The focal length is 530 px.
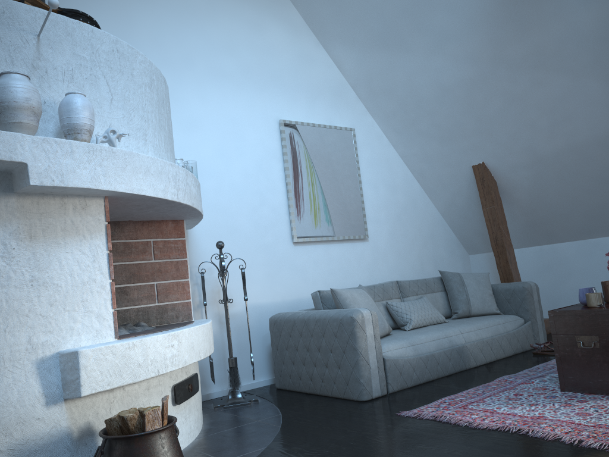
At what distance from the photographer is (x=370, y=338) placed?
3.62 meters

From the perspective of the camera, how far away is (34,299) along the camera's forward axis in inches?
91.6

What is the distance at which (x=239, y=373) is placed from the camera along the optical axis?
4420mm

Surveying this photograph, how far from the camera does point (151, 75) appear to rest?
10.7ft

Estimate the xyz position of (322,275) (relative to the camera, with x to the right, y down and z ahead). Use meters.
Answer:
(0.18, 0.46, 5.11)

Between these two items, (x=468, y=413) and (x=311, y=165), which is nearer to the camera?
(x=468, y=413)

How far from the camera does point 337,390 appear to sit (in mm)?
3702

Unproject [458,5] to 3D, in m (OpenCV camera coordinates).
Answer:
(1.31, -1.90, 4.50)

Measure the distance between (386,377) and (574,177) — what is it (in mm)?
2850

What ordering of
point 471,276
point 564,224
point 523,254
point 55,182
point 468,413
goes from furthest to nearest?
point 523,254 → point 564,224 → point 471,276 → point 468,413 → point 55,182

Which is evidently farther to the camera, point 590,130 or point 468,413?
point 590,130

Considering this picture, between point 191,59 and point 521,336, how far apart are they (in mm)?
3816

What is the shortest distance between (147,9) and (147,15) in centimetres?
5

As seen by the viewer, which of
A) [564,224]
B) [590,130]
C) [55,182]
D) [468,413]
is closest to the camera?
[55,182]

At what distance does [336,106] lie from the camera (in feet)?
18.3

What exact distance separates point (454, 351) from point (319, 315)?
115 cm

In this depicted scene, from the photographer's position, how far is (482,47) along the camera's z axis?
4640 millimetres

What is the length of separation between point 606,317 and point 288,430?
1929 millimetres

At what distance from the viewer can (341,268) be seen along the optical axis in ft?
17.3

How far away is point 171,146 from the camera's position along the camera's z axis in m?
3.52

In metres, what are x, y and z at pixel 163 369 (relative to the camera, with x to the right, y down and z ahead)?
(-0.71, 0.71, 2.66)

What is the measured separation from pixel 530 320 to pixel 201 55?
3836 mm

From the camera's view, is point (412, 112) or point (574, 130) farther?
point (412, 112)
